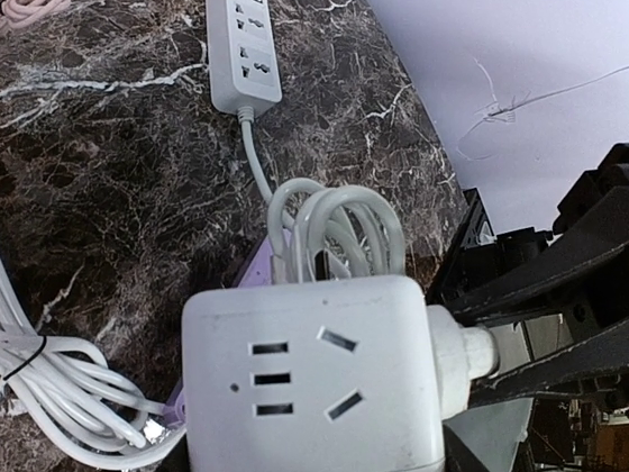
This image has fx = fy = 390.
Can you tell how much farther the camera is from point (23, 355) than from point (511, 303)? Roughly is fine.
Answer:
3 cm
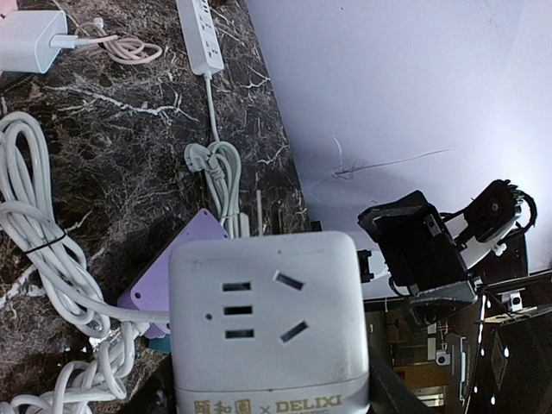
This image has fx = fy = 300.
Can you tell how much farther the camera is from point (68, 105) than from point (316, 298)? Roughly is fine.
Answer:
14 cm
